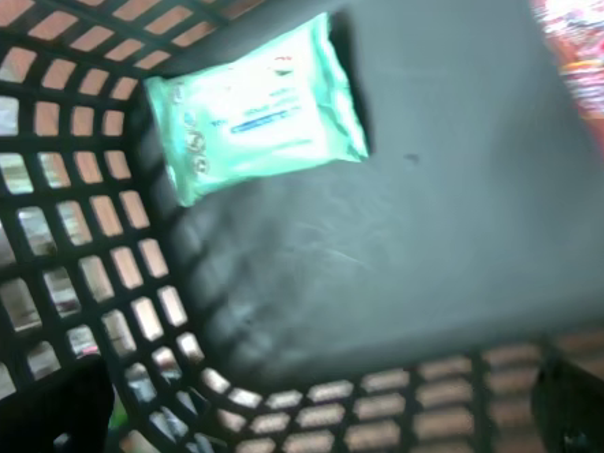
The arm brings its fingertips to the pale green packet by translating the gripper four centimetres left, one centimetre up and twenty centimetres forward.
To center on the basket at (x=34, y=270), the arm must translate left.
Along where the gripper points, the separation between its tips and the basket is twelve centimetres.
